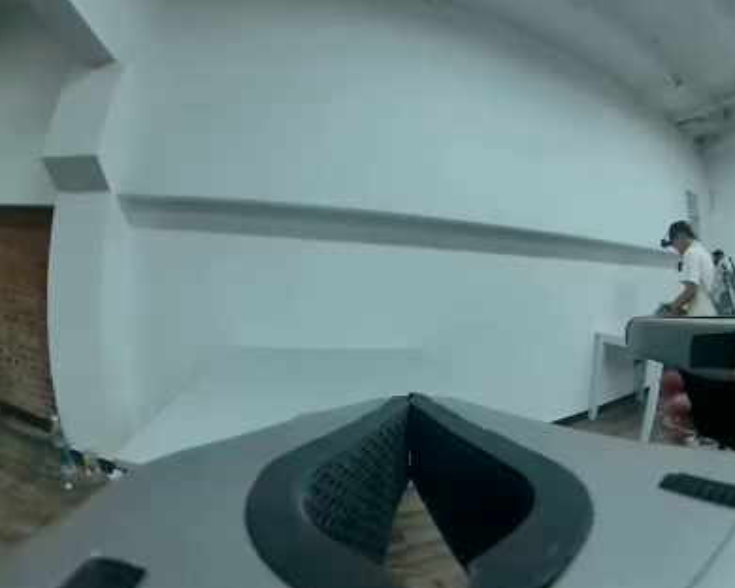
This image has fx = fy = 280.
[request] From the camera, how far is the spot at (564,170)?
1) 2.3m
2) 4.9m
3) 1.6m
4) 3.4m
[reply] 3
[request] The pale tabletop seen at (300,385) is how far from the camera?
1) 1.1m
2) 2.2m
[reply] 1
[request] What is the distance between the camera and the spot at (521,296)?
1) 0.9m
2) 1.8m
[reply] 2
[request] Do you think the spot at (579,311) or the spot at (272,372) is closer to the camera?
1) the spot at (579,311)
2) the spot at (272,372)
[reply] 2
[request] Let me know the depth of the spot at (238,57).
1) 0.5m
2) 1.9m
3) 0.8m
4) 1.2m
[reply] 4
